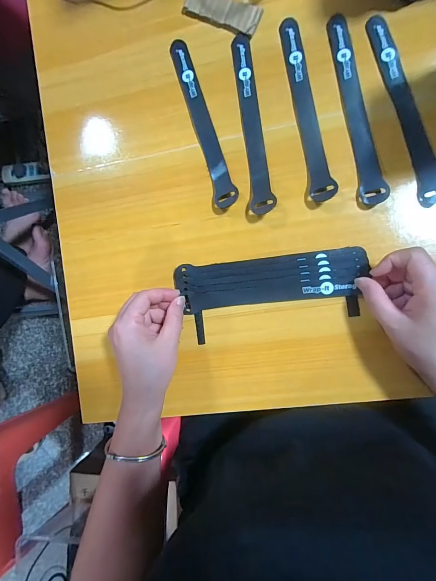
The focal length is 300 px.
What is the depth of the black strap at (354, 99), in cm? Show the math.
Endpoints: (340, 14), (375, 205)
Real size ≈ 20.6 cm
Size in pixels = √((375 - 340)² + (205 - 14)²) = 194 px
Depth = focal length × real size / size in pixels = 300 × 20.6 / 194 = 31.9 cm
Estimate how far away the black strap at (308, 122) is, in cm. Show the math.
Endpoints: (291, 18), (325, 201)
Real size ≈ 20.1 cm
Size in pixels = √((325 - 291)² + (201 - 18)²) = 186 px
Depth = focal length × real size / size in pixels = 300 × 20.1 / 186 = 32.4 cm
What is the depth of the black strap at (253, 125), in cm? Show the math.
Endpoints: (243, 35), (263, 214)
Real size ≈ 19.9 cm
Size in pixels = √((263 - 243)² + (214 - 35)²) = 180 px
Depth = focal length × real size / size in pixels = 300 × 19.9 / 180 = 33.2 cm
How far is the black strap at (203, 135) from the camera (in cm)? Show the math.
Endpoints: (180, 39), (228, 207)
Real size ≈ 20.0 cm
Size in pixels = √((228 - 180)² + (207 - 39)²) = 175 px
Depth = focal length × real size / size in pixels = 300 × 20.0 / 175 = 34.3 cm
